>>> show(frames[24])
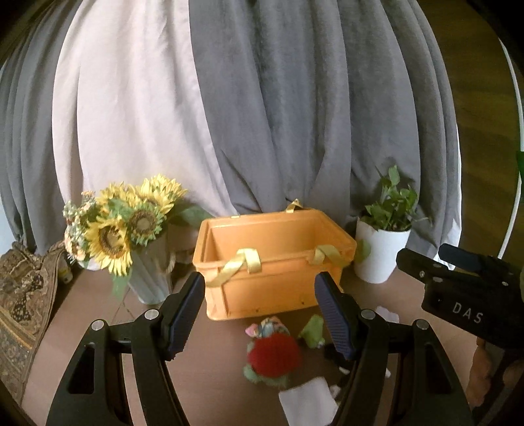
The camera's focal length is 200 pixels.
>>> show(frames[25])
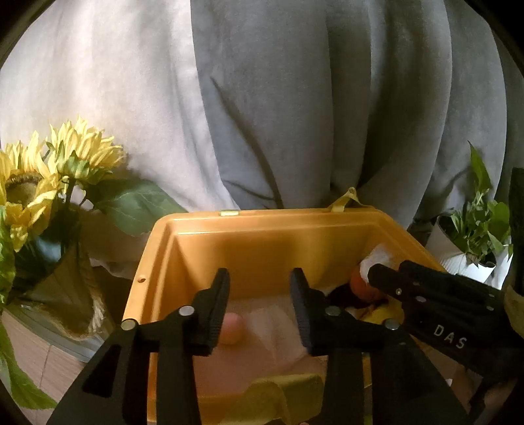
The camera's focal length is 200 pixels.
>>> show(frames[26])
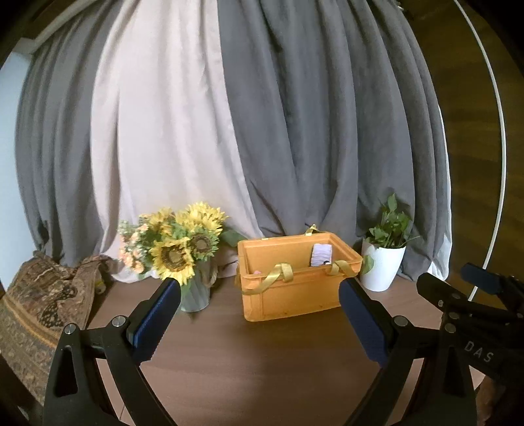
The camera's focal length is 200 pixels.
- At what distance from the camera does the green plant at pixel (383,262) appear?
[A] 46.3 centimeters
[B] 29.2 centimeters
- A
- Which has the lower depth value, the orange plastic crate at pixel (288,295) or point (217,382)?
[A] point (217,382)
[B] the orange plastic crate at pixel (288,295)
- A
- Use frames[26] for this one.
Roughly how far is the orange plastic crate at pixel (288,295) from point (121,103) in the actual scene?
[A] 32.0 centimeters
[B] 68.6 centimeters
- B
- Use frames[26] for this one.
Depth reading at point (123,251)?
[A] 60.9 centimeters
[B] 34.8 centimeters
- B
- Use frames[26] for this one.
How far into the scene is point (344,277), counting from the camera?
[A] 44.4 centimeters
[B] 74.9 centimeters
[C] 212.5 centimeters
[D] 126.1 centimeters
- A
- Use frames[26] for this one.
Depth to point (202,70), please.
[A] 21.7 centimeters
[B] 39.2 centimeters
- B
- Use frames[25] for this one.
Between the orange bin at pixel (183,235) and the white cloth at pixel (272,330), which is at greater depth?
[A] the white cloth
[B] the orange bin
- A
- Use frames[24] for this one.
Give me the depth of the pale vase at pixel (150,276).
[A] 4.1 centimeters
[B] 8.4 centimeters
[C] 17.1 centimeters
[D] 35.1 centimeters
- D
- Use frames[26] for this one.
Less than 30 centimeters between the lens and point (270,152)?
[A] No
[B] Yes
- A
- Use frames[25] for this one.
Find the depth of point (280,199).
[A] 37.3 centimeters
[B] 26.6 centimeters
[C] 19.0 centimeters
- B
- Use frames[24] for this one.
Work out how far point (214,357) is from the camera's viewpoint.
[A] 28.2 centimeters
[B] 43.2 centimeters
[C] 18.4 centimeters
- A
